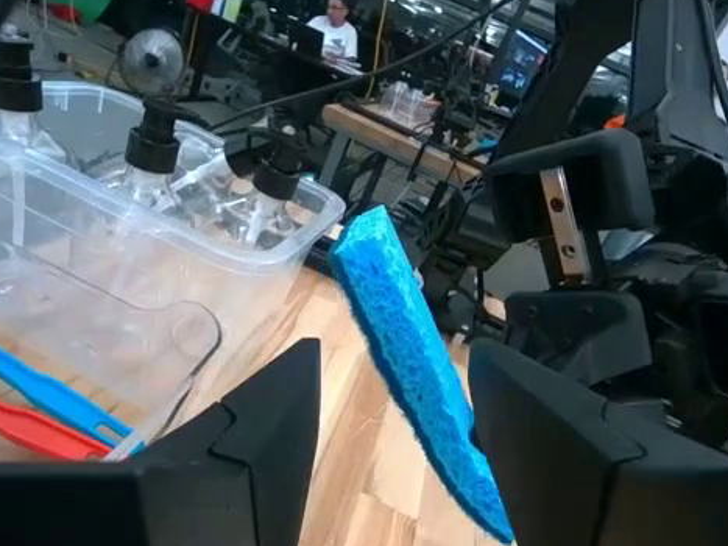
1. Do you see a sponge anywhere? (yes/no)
Yes.
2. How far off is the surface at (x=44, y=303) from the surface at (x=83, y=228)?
7.6 cm.
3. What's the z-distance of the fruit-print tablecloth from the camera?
Not visible.
